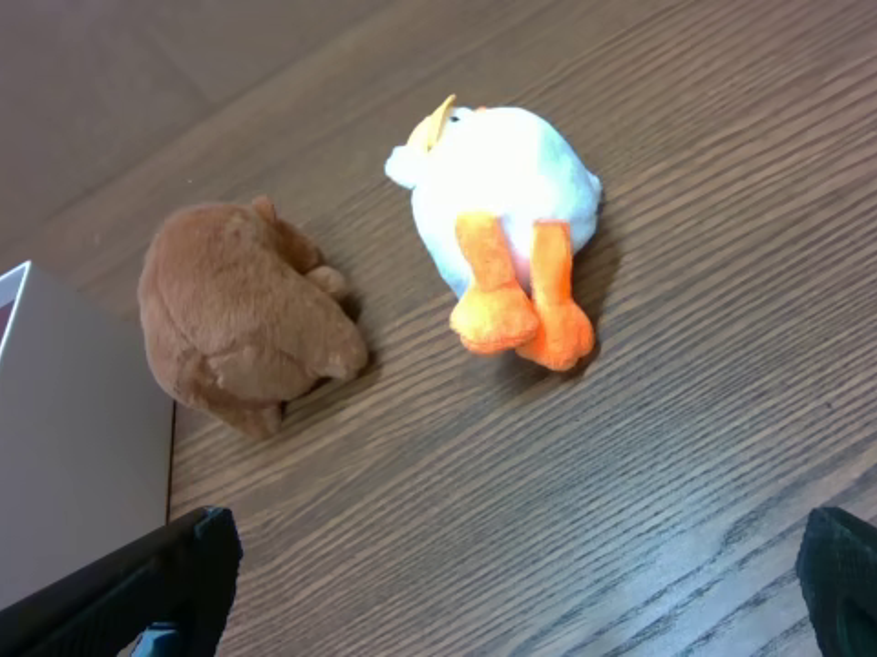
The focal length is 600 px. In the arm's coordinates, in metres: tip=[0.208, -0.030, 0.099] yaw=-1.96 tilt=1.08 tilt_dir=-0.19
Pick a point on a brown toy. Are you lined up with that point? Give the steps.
Brown toy: pixel (249, 329)
Going straight down, the gripper lands at: (640, 638)
Error right in the picture: about -0.137 m
Error up in the picture: about 0.112 m
Picture right, in the arm's axes = (cos(yaw), sin(yaw)) = (cos(-1.96), sin(-1.96)) = (-0.379, -0.925)
Picture up, in the arm's axes = (-sin(yaw), cos(yaw)) = (0.925, -0.379)
Move = error right * picture right + error up * picture up = -0.137 * (-0.379, -0.925) + 0.112 * (0.925, -0.379) = (0.156, 0.084) m
Target = tip + move = (0.208, -0.030) + (0.156, 0.084) = (0.364, 0.054) m
Distance to move = sqrt(0.156^2 + 0.084^2) = 0.177 m
Lined up (within 0.02 m)? 0.177 >= 0.02, so no
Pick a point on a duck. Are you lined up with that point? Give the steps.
Duck: pixel (497, 179)
Going straight down, the gripper lands at: (640, 638)
Error right in the picture: about -0.025 m
Error up in the picture: about 0.151 m
Picture right, in the arm's axes = (cos(yaw), sin(yaw)) = (cos(-1.96), sin(-1.96)) = (-0.379, -0.925)
Picture up, in the arm's axes = (-sin(yaw), cos(yaw)) = (0.925, -0.379)
Move = error right * picture right + error up * picture up = -0.025 * (-0.379, -0.925) + 0.151 * (0.925, -0.379) = (0.149, -0.034) m
Target = tip + move = (0.208, -0.030) + (0.149, -0.034) = (0.357, -0.064) m
Distance to move = sqrt(0.149^2 + (-0.034)^2) = 0.153 m
Lined up (within 0.02 m)? 0.153 >= 0.02, so no
